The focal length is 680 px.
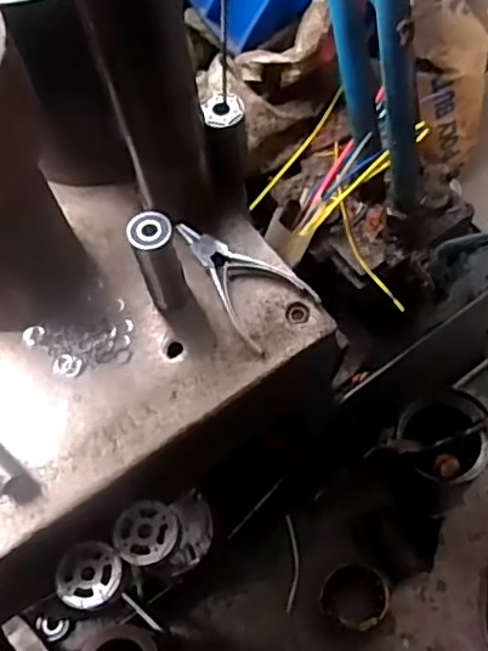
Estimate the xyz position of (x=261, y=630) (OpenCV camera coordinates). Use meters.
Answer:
(0.024, 0.390, 0.848)

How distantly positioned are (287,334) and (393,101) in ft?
0.687

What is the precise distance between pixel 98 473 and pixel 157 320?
0.131m

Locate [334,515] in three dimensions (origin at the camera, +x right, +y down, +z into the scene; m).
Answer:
(0.126, 0.261, 0.912)

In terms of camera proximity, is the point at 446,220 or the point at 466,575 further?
the point at 466,575

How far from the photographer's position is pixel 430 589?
33.80 inches

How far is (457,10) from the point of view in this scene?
107.0cm

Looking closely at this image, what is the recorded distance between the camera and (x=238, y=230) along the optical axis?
0.611 meters

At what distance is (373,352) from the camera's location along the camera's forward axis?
2.385ft

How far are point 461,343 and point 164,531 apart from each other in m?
0.610

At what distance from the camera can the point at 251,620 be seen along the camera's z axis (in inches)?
33.62

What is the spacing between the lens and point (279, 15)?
758mm

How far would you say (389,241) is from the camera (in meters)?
0.689

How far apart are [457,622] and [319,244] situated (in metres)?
0.525

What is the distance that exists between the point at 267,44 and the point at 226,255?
0.330m

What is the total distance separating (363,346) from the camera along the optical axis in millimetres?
727

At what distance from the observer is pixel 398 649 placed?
2.708ft

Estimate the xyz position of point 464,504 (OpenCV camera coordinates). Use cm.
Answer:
(30.7, 24.9, 90.6)

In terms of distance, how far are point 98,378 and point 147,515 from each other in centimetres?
12.0

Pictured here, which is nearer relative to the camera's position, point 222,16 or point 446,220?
point 446,220
